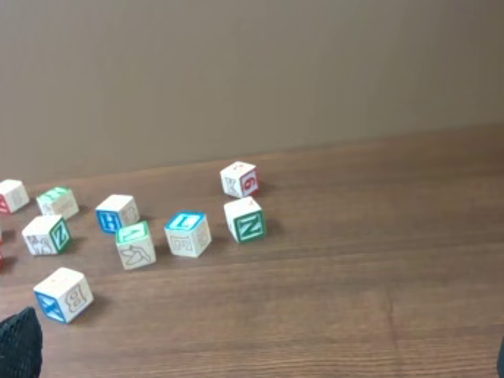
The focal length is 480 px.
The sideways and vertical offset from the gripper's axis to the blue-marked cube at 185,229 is 8.1 cm left and 16.5 cm down.
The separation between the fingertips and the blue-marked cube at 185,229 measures 35.2 cm.
